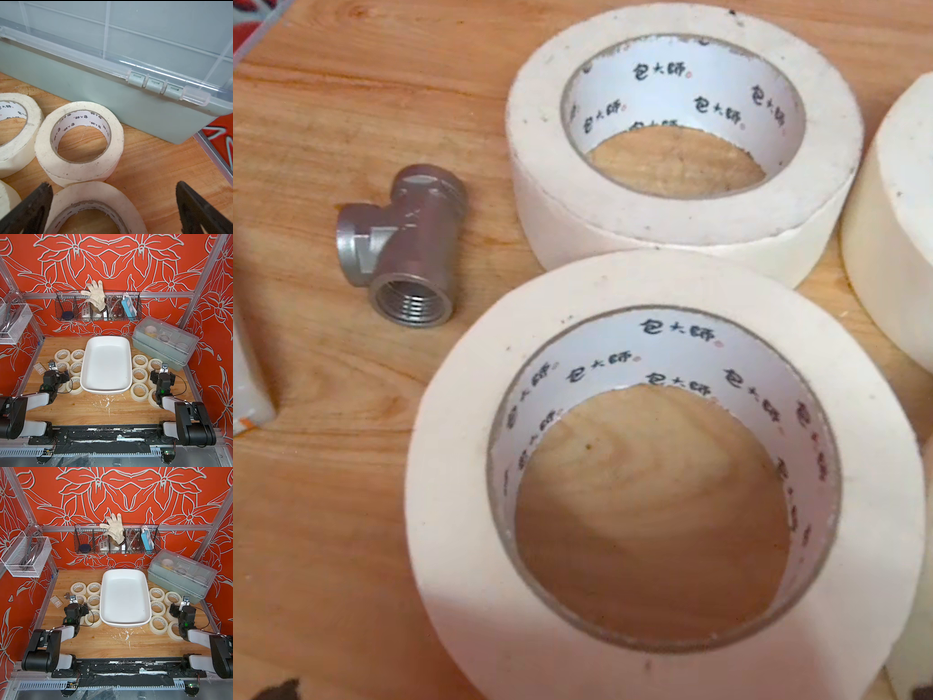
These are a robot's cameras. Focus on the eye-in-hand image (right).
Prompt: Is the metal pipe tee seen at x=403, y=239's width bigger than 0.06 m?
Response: Nope.

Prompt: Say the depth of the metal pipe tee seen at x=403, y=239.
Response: 0.190 m.

